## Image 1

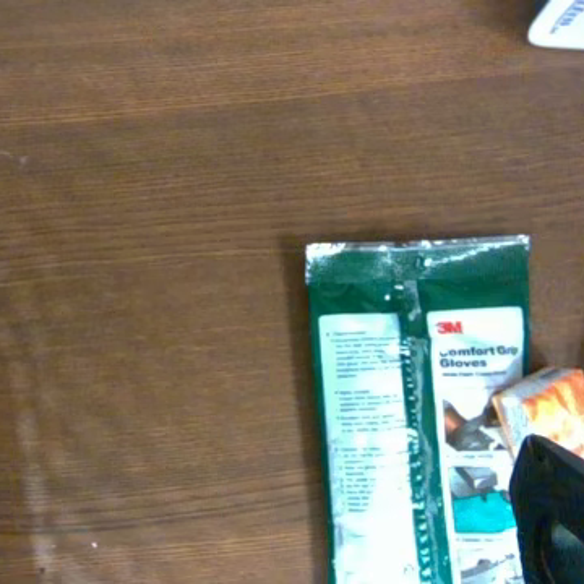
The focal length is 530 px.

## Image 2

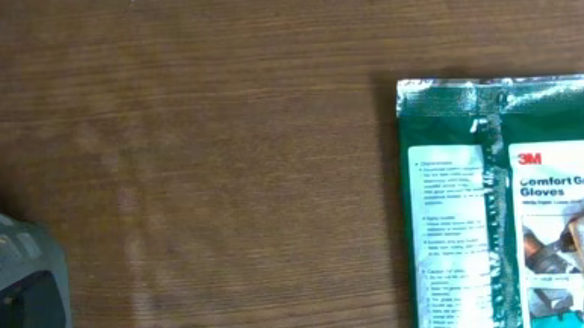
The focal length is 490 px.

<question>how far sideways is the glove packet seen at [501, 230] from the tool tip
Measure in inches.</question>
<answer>It's 5 inches right.</answer>
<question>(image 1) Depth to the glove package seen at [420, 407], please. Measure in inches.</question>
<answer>13 inches or so.</answer>
